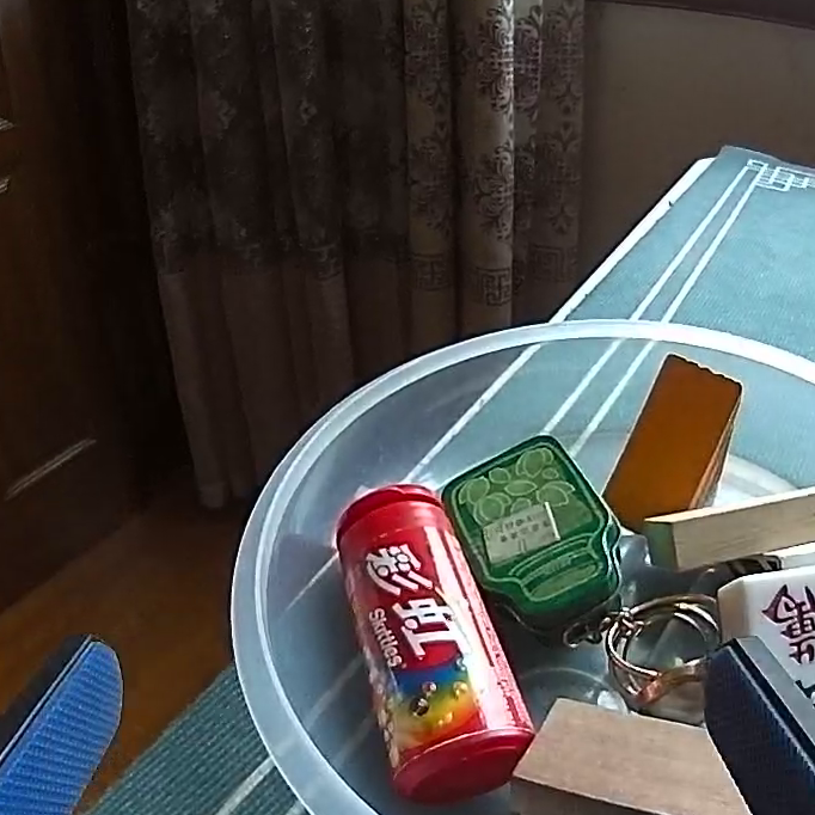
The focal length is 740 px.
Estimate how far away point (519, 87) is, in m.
0.794
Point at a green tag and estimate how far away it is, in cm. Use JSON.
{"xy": [535, 527], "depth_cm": 20.2}
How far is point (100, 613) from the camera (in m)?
1.091
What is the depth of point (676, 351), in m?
0.267
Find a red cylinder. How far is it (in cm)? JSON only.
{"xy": [449, 705], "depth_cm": 15.7}
